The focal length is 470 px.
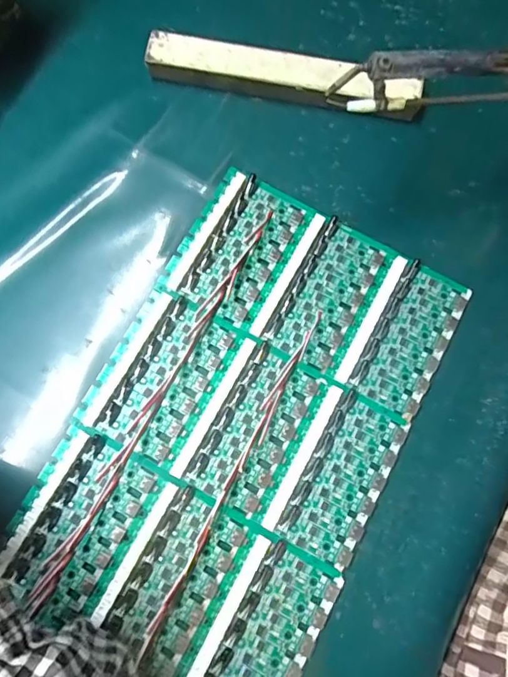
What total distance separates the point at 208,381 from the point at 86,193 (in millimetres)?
159

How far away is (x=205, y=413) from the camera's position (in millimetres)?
300

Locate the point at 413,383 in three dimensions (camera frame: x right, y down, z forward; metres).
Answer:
(0.105, 0.029, 0.311)

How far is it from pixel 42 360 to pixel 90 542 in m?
0.117

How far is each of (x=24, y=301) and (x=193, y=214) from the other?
12.9 cm

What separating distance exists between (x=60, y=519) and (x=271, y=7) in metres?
0.424

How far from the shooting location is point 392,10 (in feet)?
1.234

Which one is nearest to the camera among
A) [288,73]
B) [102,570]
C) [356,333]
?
[102,570]

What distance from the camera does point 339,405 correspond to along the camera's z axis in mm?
302

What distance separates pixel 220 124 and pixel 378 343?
0.648 ft

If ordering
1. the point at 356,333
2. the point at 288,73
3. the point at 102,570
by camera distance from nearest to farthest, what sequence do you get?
1. the point at 102,570
2. the point at 356,333
3. the point at 288,73

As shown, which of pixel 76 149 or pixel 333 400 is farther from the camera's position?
pixel 76 149

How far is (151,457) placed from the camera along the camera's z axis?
0.964 ft

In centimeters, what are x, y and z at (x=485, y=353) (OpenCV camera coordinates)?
(15.6, 1.0, 31.9)

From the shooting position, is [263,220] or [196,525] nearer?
[196,525]

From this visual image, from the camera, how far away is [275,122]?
1.163 ft

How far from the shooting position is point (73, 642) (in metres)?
0.212

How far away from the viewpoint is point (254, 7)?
0.405m

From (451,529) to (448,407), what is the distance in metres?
0.075

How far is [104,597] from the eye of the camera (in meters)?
0.271

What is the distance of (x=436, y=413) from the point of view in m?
0.308

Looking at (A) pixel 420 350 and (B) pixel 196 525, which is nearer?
(B) pixel 196 525

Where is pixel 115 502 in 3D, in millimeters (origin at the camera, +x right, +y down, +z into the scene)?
(-84, 99, 287)
